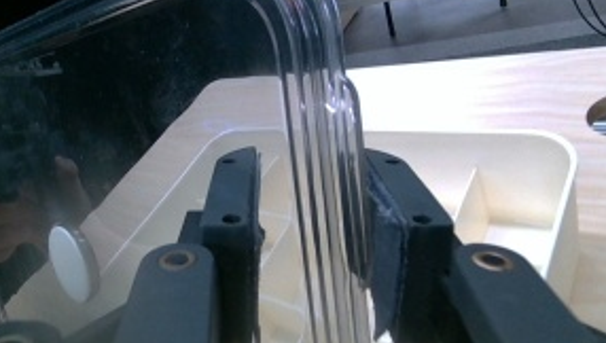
Given 100 mm, is the box @ (518, 159) nearer the camera than that? (Y/N)
Answer "can't see it" if you can't see it.
=> N
